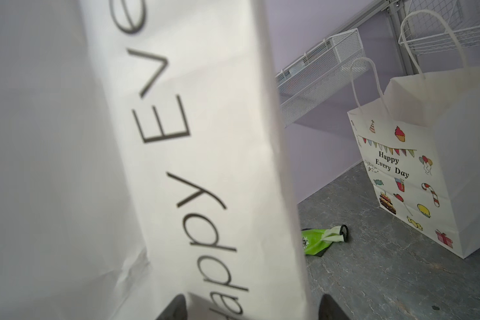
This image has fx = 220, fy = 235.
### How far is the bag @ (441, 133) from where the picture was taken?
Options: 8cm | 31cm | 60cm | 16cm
31cm

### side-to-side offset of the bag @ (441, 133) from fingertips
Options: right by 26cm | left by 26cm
right by 26cm

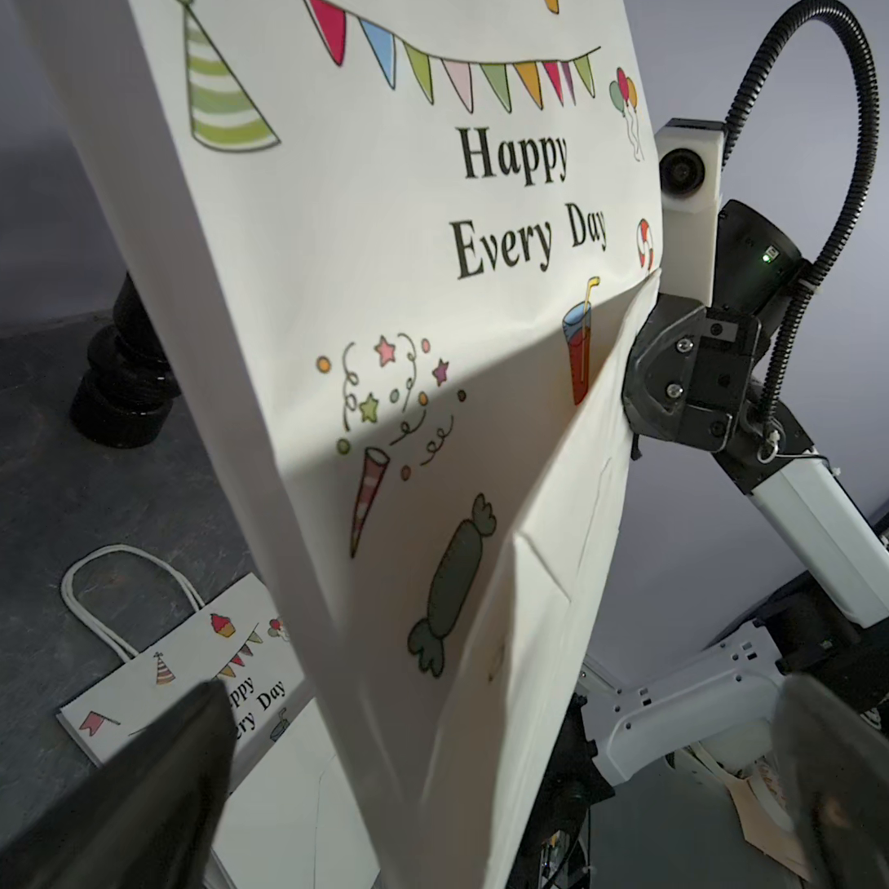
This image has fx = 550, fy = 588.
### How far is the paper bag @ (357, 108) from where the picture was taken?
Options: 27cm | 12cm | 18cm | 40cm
12cm

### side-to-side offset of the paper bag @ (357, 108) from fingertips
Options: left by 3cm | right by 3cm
left by 3cm

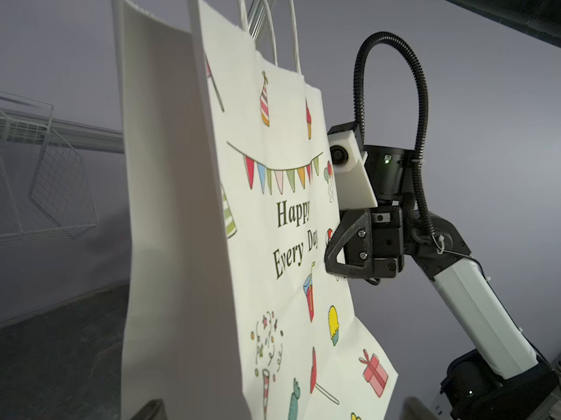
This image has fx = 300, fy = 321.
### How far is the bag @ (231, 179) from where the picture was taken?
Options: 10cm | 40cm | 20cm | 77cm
10cm

